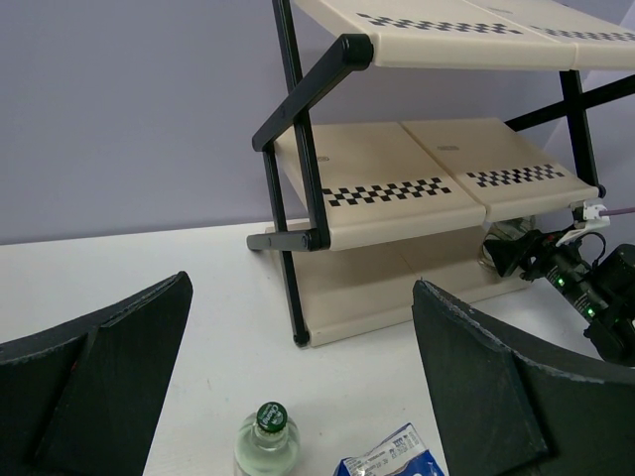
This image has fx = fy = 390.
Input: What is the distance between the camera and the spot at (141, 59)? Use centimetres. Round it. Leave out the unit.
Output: 52
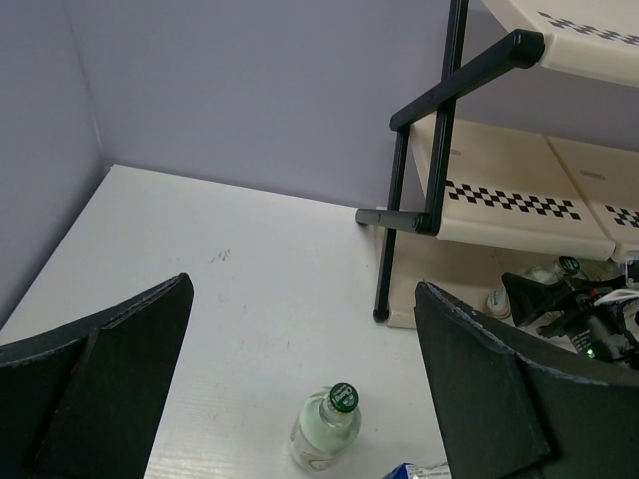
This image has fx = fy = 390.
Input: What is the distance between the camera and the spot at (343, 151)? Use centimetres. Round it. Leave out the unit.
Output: 69
